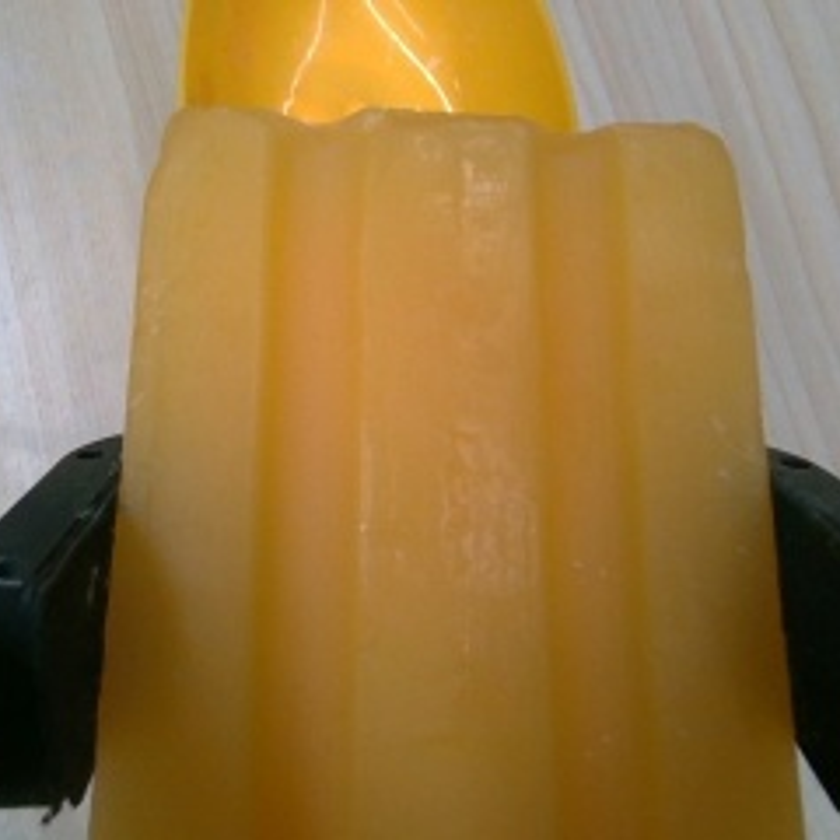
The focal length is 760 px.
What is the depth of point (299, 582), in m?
0.07
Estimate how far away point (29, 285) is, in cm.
19.8
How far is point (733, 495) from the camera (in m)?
0.08
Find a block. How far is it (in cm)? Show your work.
Location: (435, 488)
Edges: (124, 469), (764, 469)
Size in pixels = 764 - 124 = 640 px
True size ≈ 6.5 cm
Distance = focal length × true size / size in pixels = 760 × 6.5 / 640 = 7.7 cm
